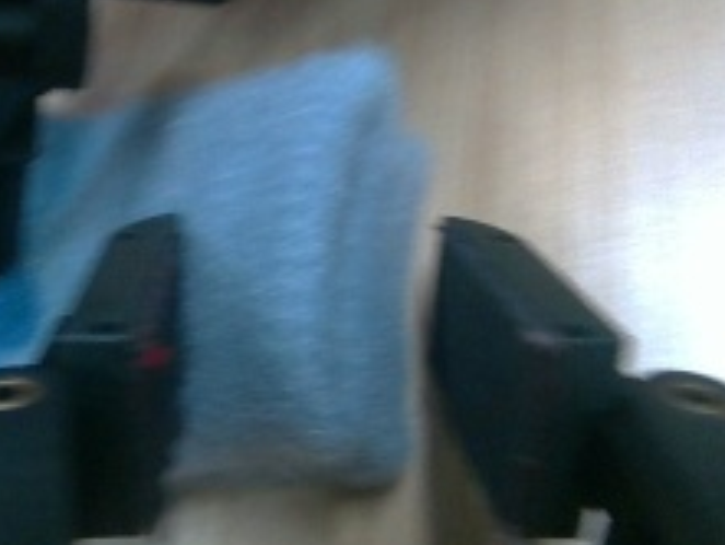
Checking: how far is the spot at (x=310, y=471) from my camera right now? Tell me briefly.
Its depth is about 0.103 m.
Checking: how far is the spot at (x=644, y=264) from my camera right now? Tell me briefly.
Its depth is about 0.113 m.
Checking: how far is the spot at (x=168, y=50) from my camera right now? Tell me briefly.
Its depth is about 0.152 m.
